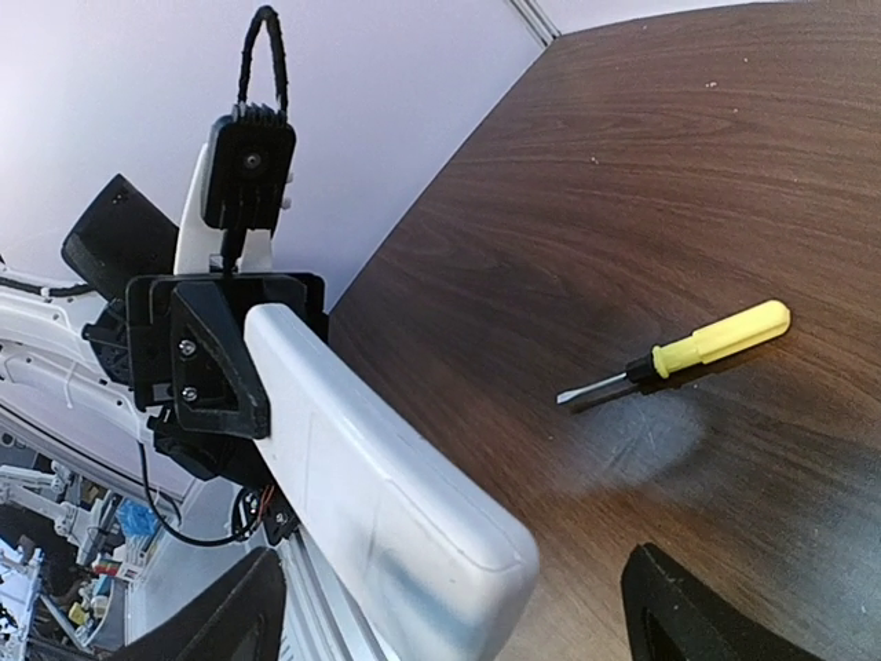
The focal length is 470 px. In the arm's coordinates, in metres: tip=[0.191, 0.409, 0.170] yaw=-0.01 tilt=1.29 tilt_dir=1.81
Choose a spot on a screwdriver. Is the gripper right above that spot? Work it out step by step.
Screwdriver: at (763, 322)
Spot straight below the gripper: (454, 578)
Offset right in the picture ~ 0.094 m
Offset up in the picture ~ 0.121 m
Picture right, in the arm's axes = (cos(yaw), sin(yaw)) = (cos(-0.01), sin(-0.01)) = (1.000, -0.010)
Picture up, in the arm's axes = (-sin(yaw), cos(yaw)) = (0.010, 1.000)
Move = offset right * picture right + offset up * picture up = 0.094 * (1.000, -0.010) + 0.121 * (0.010, 1.000) = (0.095, 0.120) m
Goal = tip + move = (0.191, 0.409) + (0.095, 0.120) = (0.286, 0.529) m
Length of the move = sqrt(0.095**2 + 0.120**2) = 0.153 m
Lined up (within 0.02 m)? 0.153 >= 0.02, so no
